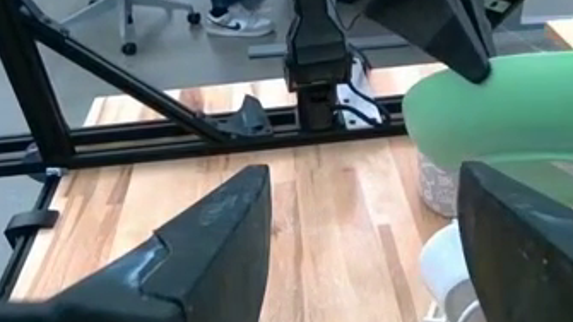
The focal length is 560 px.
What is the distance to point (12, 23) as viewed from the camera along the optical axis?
65.5 cm

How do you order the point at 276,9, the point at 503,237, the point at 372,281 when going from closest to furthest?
the point at 503,237
the point at 372,281
the point at 276,9

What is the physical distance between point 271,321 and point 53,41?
1.368 feet

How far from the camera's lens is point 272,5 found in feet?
9.084

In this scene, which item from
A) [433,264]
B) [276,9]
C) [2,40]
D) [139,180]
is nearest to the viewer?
[433,264]

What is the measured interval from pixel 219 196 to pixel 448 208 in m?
0.570

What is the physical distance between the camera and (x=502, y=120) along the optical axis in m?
0.276

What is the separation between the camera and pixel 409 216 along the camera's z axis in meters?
0.651

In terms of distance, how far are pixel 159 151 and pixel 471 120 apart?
56.0 cm

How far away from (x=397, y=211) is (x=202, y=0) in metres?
2.596

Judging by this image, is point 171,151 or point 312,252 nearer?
point 312,252

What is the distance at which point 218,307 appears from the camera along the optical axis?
0.070 m

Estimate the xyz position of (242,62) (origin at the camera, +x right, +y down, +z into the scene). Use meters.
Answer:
(-0.195, -0.437, 2.432)

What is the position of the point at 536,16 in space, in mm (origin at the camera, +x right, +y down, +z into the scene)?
(1205, -695, 2555)

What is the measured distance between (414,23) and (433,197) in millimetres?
376

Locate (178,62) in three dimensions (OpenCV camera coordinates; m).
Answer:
(-0.482, -0.444, 2.483)

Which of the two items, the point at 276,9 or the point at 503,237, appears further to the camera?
the point at 276,9

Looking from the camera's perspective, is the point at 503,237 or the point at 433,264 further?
the point at 433,264

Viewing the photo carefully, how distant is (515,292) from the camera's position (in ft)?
0.270

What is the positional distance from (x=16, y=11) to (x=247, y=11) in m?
2.161

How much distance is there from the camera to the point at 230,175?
29.23 inches

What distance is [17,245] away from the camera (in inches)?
26.71

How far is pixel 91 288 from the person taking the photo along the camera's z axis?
64 mm
